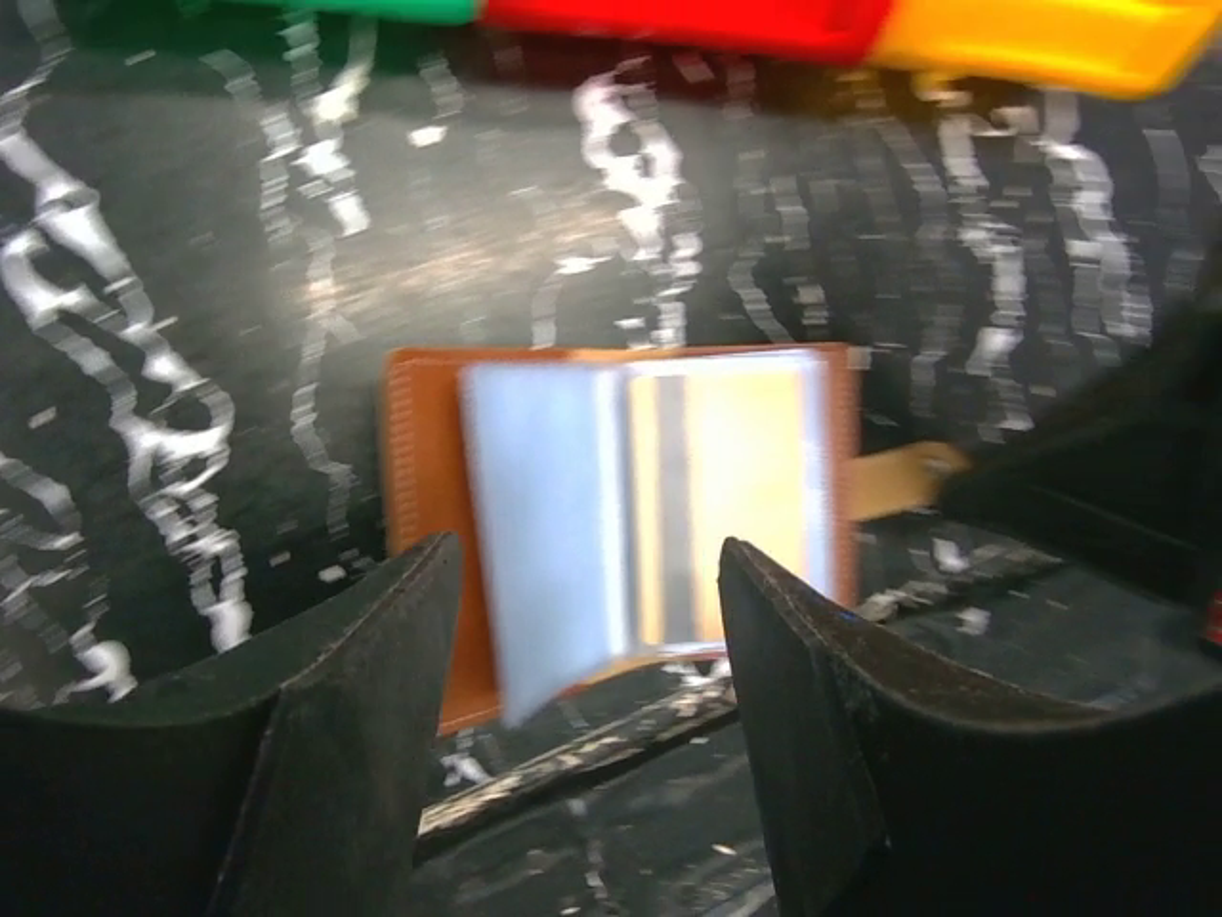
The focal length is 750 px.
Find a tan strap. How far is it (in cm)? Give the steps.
Pixel: (892, 482)
Opposite edges: (898, 447), (912, 506)
Size in the image = sqrt((912 - 898)^2 + (506 - 447)^2) = 61 px
True size ≈ 2.2 cm
Distance = focal length * true size / size in the image = 750 * 2.2 / 61 = 27.0 cm
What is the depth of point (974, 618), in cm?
29.7
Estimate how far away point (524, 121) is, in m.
0.230
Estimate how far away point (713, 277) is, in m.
0.251
